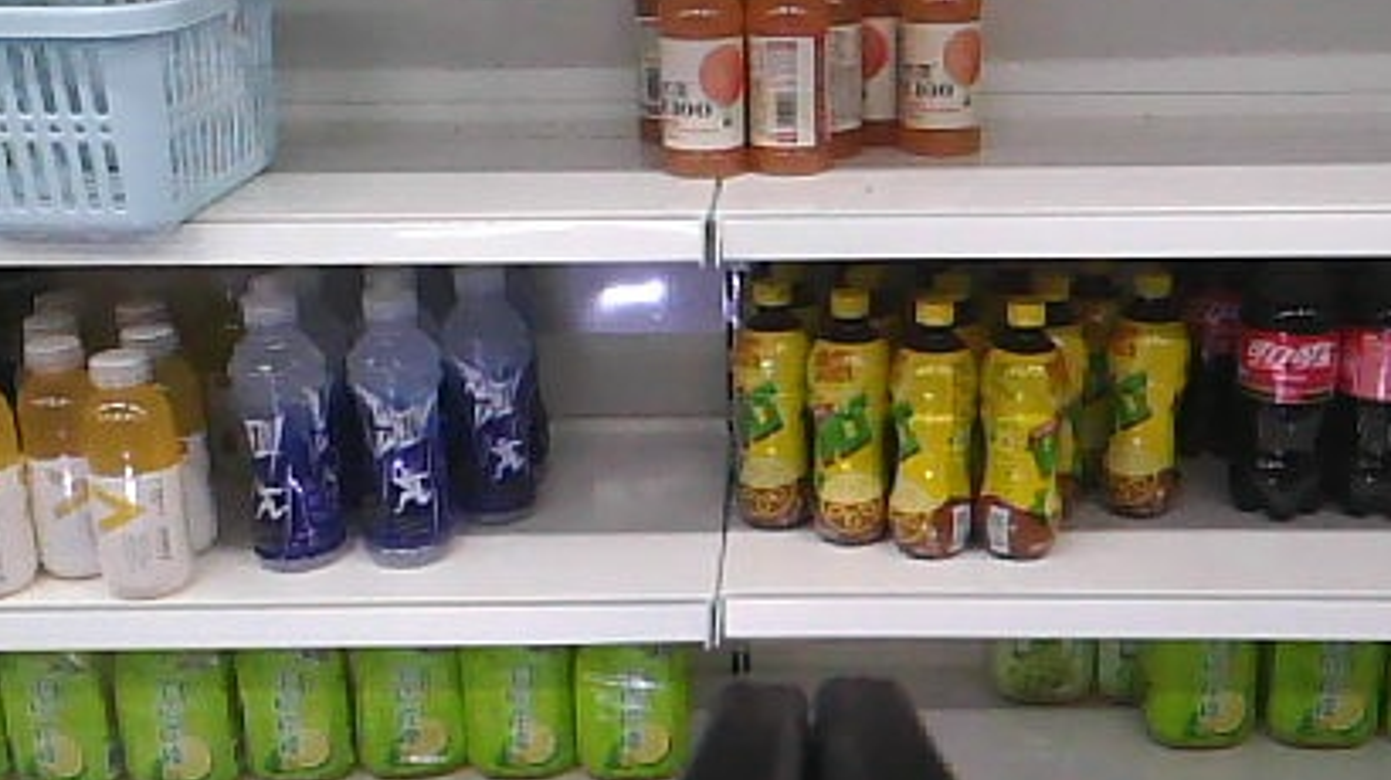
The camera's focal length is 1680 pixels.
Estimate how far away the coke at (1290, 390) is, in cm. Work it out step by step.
Physical span ≈ 7.1 cm
Edge pixels: (1241, 388), (1333, 393)
Span in pixels = √((1333 - 1241)² + (393 - 388)²) = 92 px
Distance = focal length × physical span / span in pixels = 1680 × 7.1 / 92 = 129.7 cm
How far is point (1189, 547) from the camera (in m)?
1.331
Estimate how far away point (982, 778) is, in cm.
146.8
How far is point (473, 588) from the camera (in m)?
1.288
